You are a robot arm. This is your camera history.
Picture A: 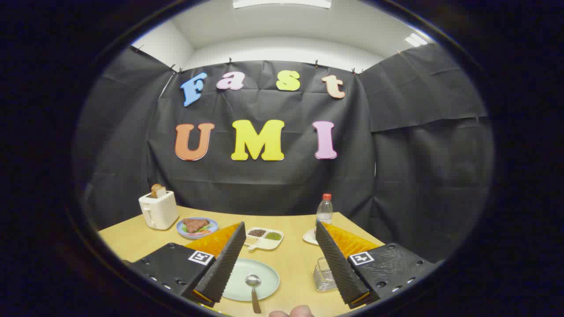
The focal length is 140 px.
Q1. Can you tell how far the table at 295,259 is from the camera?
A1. 35.5 centimetres.

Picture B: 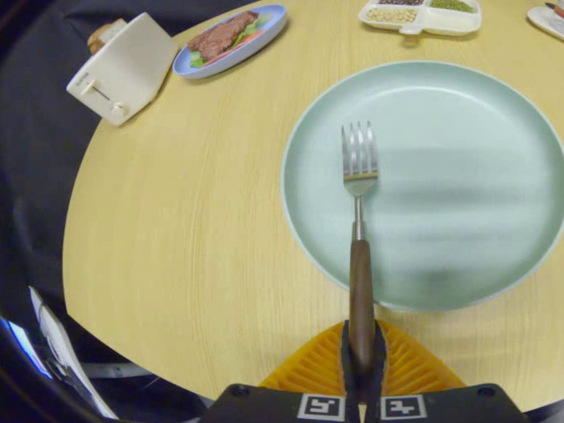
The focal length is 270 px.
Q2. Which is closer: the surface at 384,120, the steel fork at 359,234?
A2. The steel fork at 359,234.

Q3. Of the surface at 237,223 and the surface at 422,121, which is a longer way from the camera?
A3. The surface at 237,223.

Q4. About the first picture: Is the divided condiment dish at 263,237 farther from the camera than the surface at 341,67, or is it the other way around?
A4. The surface at 341,67.

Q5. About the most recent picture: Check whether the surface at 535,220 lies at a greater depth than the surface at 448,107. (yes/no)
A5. No.

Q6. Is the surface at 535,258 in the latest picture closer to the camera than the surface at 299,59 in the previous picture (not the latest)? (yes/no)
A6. Yes.

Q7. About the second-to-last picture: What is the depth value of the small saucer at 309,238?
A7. 50.2 centimetres.

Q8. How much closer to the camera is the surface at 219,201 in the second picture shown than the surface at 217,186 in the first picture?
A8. 59.2 centimetres.

